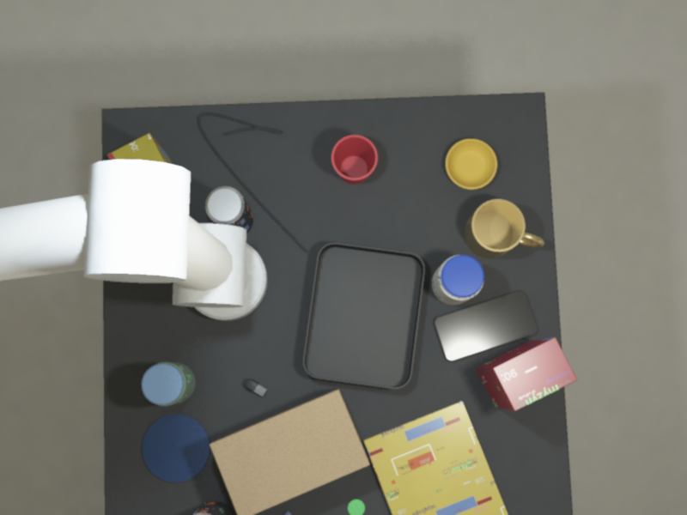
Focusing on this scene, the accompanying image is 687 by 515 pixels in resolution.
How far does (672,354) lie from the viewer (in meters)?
2.254

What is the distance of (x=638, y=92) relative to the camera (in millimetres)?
2333

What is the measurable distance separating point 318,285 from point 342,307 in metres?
0.049

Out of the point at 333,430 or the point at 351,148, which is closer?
the point at 333,430

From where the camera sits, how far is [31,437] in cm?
223.1

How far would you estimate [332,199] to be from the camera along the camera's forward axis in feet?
4.575

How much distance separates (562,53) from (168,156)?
130.1 cm

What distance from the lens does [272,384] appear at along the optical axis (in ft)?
4.467

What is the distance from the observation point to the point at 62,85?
233.6cm

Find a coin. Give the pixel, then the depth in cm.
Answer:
[355, 507], 133.8 cm

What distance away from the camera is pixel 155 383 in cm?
125.7

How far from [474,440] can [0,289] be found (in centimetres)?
140.6

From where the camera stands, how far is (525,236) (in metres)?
1.314

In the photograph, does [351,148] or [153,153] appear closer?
[153,153]

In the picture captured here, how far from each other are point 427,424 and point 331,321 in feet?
0.672

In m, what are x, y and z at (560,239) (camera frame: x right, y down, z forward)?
(0.536, -0.046, 2.288)

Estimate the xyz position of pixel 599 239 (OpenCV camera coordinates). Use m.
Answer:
(0.633, -0.046, 2.288)

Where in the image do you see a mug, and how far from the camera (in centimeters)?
(497, 230), 138.5 centimeters

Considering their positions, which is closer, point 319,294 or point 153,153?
point 153,153
